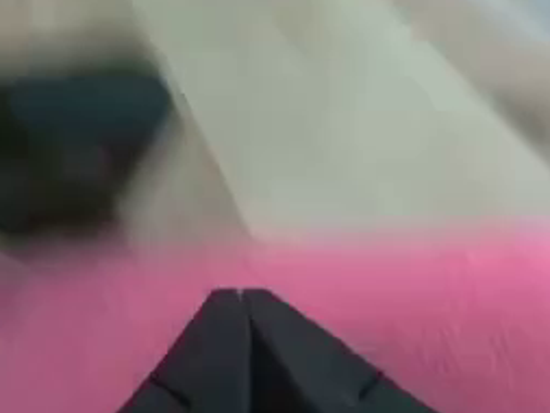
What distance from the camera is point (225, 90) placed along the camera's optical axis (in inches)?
9.01

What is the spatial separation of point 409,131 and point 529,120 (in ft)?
0.115

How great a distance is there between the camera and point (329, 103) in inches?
8.82

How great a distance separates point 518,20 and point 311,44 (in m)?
0.072

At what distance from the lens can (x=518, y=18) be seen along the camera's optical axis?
0.258 m

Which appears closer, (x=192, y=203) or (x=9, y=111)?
(x=9, y=111)

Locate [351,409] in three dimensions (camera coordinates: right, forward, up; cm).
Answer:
(0.7, 6.9, -1.9)

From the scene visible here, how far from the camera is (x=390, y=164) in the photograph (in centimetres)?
20.5

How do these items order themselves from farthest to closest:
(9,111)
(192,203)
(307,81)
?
(307,81), (192,203), (9,111)

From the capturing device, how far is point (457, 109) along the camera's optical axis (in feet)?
0.728

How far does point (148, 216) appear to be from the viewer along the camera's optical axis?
18.9 centimetres

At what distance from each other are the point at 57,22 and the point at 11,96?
0.390 ft

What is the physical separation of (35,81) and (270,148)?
77mm

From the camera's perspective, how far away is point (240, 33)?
0.253m

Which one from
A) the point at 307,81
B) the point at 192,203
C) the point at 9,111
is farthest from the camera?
the point at 307,81

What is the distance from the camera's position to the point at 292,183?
0.652 feet

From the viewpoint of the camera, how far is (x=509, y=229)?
0.617 ft

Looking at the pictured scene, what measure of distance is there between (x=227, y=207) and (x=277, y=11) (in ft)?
0.334

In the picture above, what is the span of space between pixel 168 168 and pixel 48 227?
0.137 ft

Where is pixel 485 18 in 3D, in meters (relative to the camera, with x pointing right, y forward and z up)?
(0.072, 0.258, 0.066)

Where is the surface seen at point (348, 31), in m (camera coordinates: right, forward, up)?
(0.025, 0.253, 0.062)
